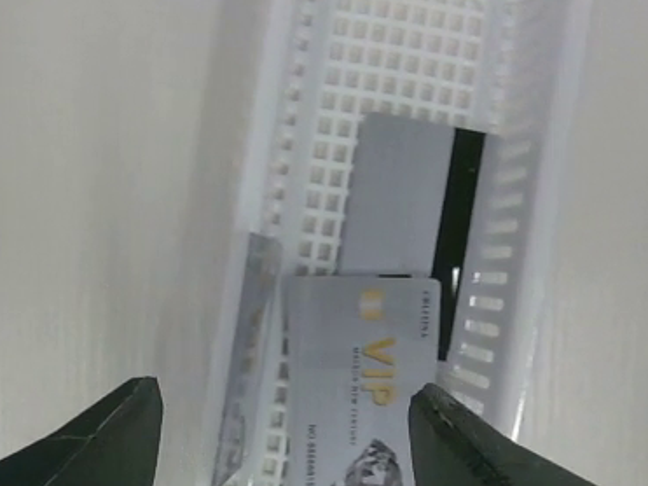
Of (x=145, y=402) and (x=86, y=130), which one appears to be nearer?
(x=145, y=402)

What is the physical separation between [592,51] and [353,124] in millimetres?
102

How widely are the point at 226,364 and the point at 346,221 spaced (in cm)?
7.2

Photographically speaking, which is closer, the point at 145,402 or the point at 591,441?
the point at 145,402

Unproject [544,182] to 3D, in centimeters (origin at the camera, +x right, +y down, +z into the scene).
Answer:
(7.5, -2.0, 24.3)

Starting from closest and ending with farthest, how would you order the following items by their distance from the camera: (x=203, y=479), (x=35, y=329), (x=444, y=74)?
(x=203, y=479)
(x=35, y=329)
(x=444, y=74)

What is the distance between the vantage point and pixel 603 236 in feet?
0.94

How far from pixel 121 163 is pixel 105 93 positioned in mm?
27

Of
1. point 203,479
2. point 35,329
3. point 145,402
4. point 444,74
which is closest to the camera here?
point 145,402

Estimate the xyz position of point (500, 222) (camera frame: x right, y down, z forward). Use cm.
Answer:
(6.8, -0.7, 27.2)

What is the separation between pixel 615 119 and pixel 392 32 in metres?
0.10

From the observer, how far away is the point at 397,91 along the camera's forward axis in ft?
0.89

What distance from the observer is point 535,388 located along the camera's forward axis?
27.8cm

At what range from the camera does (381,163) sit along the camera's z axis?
0.27 metres

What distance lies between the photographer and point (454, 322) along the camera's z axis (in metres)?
0.27

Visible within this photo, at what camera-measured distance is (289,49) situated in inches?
10.10

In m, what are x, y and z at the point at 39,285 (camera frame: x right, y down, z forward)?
(-0.110, 0.016, 0.257)

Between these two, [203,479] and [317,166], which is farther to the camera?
[317,166]

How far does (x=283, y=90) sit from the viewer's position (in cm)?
25.2

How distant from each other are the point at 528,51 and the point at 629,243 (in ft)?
0.29

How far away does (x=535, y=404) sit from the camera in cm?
27.8

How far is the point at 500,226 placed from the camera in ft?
0.89

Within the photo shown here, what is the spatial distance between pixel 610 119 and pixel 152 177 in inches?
7.24
